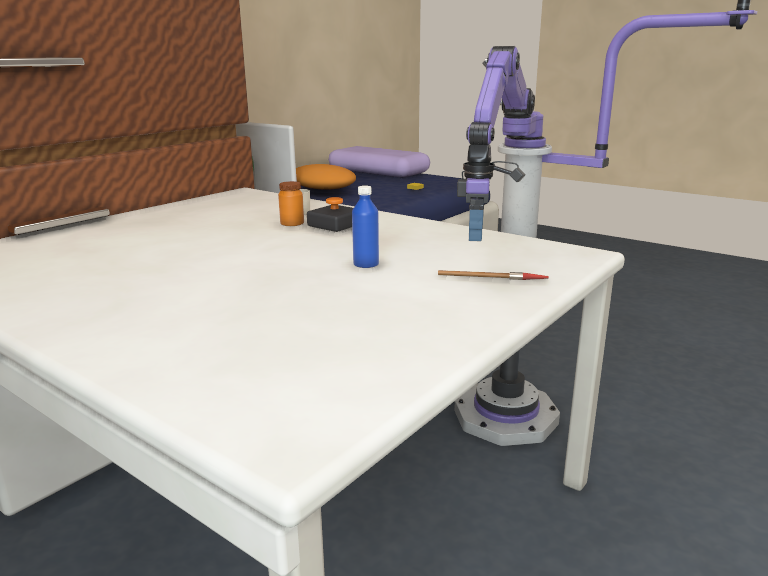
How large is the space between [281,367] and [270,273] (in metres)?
0.50

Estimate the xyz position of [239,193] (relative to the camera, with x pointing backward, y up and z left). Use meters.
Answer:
(-2.422, 0.369, 0.564)

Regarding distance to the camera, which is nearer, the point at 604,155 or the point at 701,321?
the point at 604,155

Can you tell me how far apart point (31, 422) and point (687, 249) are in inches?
156.73

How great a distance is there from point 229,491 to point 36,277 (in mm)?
994

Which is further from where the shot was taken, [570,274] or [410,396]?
[570,274]

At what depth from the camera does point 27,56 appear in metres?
1.80

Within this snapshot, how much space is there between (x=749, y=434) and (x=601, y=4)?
4.98 metres

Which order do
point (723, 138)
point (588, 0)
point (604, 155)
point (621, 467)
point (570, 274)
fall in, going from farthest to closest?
point (588, 0) > point (723, 138) > point (621, 467) > point (604, 155) > point (570, 274)

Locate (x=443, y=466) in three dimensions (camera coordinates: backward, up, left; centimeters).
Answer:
(-201.3, -57.9, -19.3)

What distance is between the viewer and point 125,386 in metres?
1.01

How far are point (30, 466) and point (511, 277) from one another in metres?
1.42

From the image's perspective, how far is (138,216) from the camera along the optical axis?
2084mm

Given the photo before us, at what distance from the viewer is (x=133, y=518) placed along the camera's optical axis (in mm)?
1797

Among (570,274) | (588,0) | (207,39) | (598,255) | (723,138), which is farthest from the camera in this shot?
(588,0)

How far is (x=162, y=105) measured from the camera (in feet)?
7.11

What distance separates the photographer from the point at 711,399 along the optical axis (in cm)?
238.8

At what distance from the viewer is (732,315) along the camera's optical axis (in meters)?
3.15

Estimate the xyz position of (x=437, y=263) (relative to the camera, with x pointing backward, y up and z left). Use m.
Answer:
(-1.590, 0.063, -0.137)

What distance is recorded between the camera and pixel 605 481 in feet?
6.35

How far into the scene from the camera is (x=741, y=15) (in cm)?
151.2

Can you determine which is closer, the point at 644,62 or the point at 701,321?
the point at 701,321

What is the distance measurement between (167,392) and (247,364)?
14.3 centimetres
